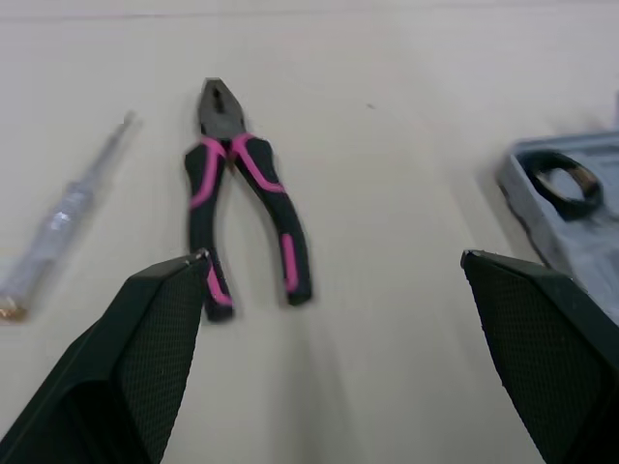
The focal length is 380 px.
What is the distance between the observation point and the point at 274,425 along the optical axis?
0.155 metres

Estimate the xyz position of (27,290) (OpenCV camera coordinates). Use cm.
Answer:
(-13.3, 2.9, 17.8)

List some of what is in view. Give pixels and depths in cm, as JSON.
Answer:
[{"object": "pliers", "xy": [259, 166], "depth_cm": 20.4}]

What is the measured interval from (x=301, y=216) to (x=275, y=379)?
0.287ft

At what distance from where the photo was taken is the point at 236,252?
7.78 inches

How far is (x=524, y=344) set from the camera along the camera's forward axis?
2.93 inches

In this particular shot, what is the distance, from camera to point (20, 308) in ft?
0.566

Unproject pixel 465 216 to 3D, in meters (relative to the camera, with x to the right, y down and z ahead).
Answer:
(0.089, -0.008, 0.212)

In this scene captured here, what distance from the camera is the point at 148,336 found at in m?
0.066

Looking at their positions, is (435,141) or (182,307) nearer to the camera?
(182,307)

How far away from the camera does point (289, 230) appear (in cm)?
18.8

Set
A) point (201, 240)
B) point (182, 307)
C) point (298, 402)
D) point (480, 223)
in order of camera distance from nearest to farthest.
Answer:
point (182, 307), point (298, 402), point (201, 240), point (480, 223)

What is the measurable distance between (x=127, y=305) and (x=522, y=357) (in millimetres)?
77

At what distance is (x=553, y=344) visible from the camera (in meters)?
0.066

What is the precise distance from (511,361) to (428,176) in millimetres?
162

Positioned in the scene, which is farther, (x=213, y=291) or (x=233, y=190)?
(x=233, y=190)

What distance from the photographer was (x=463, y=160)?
0.235 m

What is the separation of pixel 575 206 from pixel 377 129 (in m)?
0.122
